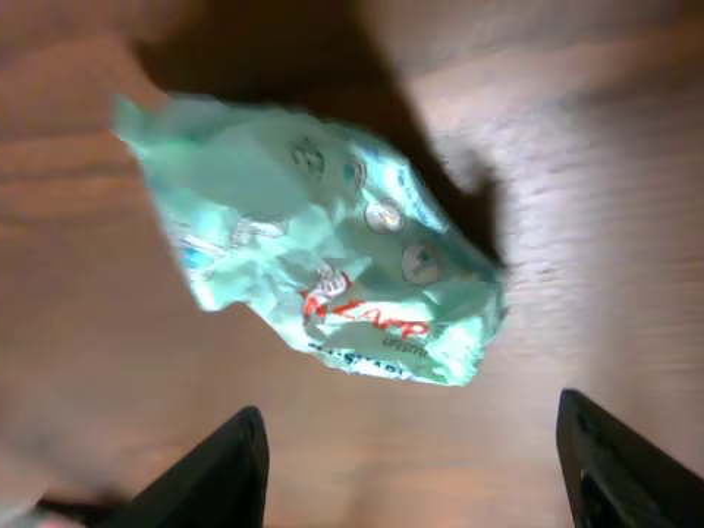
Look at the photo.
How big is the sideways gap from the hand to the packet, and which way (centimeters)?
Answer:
Probably 1.9 cm to the left.
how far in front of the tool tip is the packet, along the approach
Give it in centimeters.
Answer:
Looks like 3.0 cm.
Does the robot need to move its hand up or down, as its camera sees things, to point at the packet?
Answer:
Should be up.
